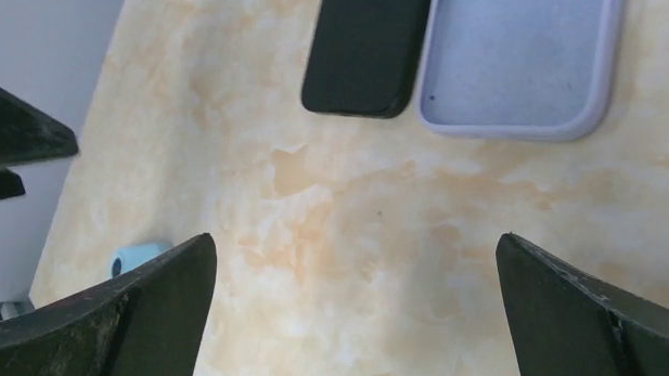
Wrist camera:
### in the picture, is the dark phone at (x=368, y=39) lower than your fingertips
No.

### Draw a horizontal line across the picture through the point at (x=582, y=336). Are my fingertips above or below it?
Above.

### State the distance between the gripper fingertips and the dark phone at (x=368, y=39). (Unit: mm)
About 124 mm.

